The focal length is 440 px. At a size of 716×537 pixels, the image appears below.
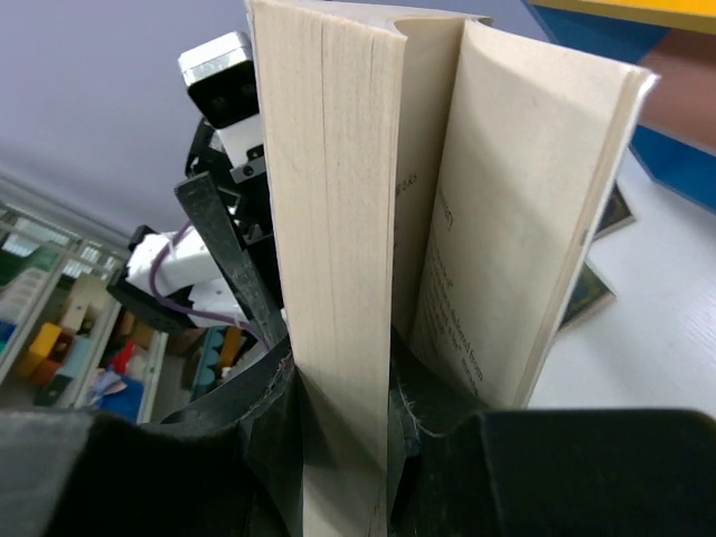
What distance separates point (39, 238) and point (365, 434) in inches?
96.77

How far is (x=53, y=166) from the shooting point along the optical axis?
0.855 m

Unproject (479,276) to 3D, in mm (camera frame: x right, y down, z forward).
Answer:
(31, 1, 114)

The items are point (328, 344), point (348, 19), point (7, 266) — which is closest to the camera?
point (348, 19)

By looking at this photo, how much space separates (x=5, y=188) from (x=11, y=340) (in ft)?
3.680

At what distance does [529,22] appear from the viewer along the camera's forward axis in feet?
2.109

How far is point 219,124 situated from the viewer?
267 millimetres

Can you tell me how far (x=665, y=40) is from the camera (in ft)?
1.196

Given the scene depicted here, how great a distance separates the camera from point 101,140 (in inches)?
32.25

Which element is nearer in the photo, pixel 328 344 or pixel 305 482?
pixel 328 344

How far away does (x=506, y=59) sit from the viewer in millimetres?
96

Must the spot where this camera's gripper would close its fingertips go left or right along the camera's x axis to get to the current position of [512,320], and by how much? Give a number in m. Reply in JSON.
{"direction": "right", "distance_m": 0.039}

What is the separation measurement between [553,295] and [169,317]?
0.506 meters

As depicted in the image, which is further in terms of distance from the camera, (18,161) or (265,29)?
(18,161)

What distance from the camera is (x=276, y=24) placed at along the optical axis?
67 millimetres

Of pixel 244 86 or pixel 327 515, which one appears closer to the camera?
pixel 327 515

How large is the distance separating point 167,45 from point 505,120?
77.7cm

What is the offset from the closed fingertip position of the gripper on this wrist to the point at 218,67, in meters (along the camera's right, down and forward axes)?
(-0.070, -0.128, 0.084)

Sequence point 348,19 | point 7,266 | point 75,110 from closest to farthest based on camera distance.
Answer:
1. point 348,19
2. point 75,110
3. point 7,266

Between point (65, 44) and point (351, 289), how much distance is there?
2.848ft

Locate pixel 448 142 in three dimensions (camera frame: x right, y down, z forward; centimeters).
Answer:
(2.7, -4.0, 13.7)

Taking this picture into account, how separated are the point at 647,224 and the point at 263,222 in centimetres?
39.8

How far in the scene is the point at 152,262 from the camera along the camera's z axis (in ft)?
1.529

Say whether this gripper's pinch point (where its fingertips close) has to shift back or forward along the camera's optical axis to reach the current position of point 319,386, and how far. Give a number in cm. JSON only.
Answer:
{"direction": "back", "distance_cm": 4.5}

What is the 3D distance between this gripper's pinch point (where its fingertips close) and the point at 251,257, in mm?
112

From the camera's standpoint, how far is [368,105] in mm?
67

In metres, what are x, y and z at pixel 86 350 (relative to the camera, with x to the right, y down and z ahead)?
(-1.164, 0.337, 1.862)
